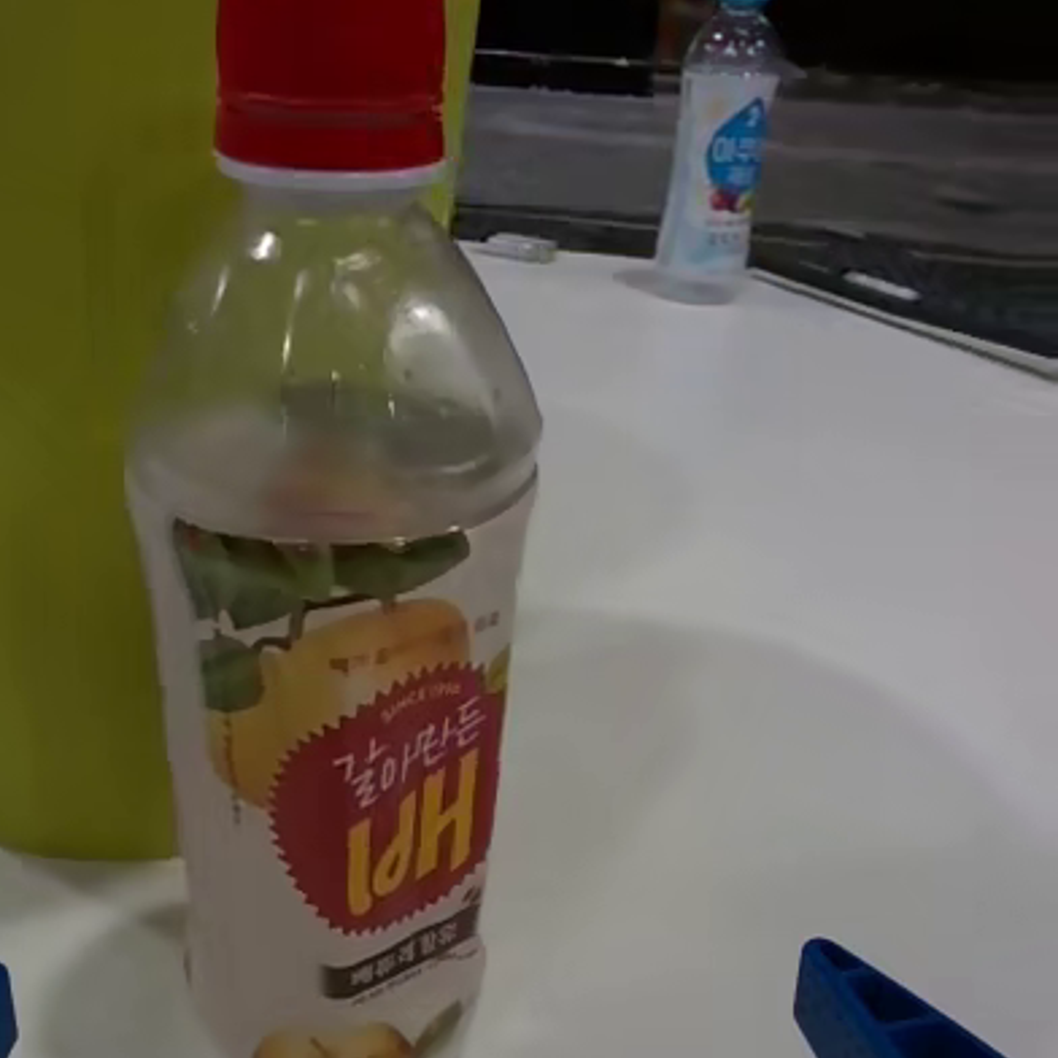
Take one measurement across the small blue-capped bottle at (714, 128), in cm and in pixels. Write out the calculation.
Actual span ≈ 5.6 cm
Edges: (679, 120), (763, 139)
Apparent span = sqrt((763 - 679)^2 + (139 - 120)^2) = 86 px
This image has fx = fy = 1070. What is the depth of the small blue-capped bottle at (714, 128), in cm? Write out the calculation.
Depth = focal length * actual span / apparent span = 1070 * 5.6 / 86 = 69.7 cm
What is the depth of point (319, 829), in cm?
17.9
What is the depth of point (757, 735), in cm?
34.5
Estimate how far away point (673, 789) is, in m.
0.323
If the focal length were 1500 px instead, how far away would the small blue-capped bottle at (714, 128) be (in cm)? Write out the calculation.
Depth = focal length * actual span / apparent span = 1500 * 5.6 / 86 = 97.7 cm
